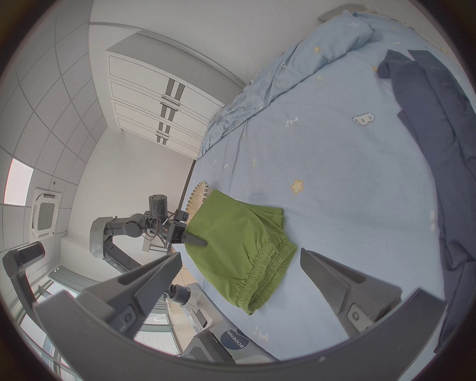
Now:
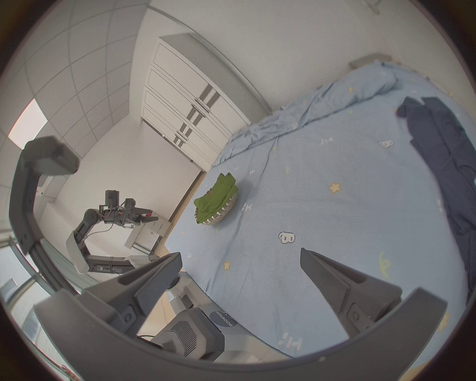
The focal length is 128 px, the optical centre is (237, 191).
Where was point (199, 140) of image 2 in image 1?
[180, 133]
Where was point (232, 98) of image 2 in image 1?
[197, 85]
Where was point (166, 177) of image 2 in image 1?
[162, 176]
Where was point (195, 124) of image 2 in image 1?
[171, 120]
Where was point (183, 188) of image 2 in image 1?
[180, 182]
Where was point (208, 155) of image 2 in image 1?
[193, 145]
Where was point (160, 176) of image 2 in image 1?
[155, 177]
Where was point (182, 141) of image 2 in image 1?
[165, 139]
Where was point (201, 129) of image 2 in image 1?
[178, 122]
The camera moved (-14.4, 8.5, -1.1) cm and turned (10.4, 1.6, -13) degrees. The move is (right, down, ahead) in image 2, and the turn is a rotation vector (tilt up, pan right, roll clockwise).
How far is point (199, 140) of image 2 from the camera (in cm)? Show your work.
In image 1: (180, 133)
Lens distortion: too large to triangulate
Depth by eye: about 195.4 cm
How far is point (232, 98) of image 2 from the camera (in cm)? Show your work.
In image 1: (197, 85)
Lens distortion: too large to triangulate
Depth by eye: about 122.7 cm
